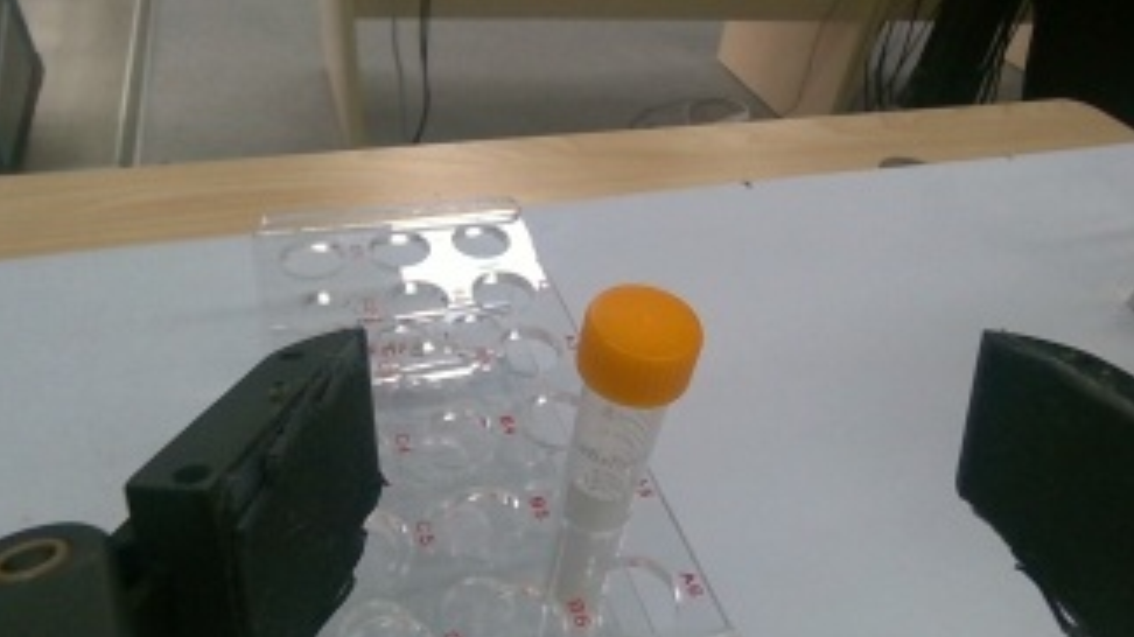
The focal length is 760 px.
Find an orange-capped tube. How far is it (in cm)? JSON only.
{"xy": [624, 435], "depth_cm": 13.9}
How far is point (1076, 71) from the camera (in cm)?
128.7
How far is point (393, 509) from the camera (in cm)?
15.6
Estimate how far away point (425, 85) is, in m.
1.913
